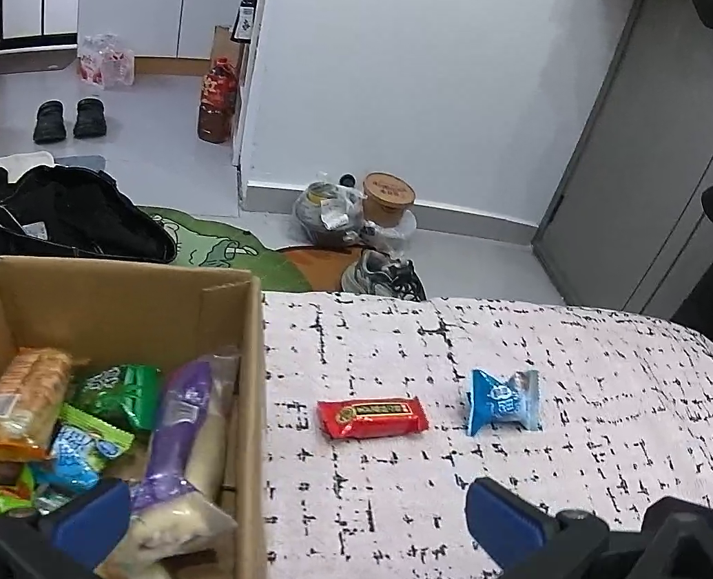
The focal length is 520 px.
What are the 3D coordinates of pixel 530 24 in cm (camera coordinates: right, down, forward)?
(47.4, -71.4, 117.6)

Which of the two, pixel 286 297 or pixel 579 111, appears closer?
pixel 286 297

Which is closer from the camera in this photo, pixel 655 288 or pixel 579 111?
pixel 655 288

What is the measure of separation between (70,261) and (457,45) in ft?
4.004

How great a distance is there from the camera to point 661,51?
1.075m

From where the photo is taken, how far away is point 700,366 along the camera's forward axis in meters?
0.458

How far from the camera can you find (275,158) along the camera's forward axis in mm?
1356

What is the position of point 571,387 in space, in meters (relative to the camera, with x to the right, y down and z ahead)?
(0.183, 0.077, 0.400)

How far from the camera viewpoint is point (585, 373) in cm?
41.2

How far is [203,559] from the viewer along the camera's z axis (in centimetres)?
21.9

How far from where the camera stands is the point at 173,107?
1.841 meters

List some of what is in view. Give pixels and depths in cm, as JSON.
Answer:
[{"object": "red snack", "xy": [373, 418], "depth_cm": 31.5}]

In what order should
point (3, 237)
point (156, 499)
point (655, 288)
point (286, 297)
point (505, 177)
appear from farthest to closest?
point (505, 177) → point (655, 288) → point (3, 237) → point (286, 297) → point (156, 499)

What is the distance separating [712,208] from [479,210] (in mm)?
902

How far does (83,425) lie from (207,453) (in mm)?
84

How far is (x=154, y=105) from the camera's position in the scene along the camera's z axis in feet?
5.998

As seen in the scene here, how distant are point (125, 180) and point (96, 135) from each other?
1.146 feet

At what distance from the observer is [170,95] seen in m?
1.941
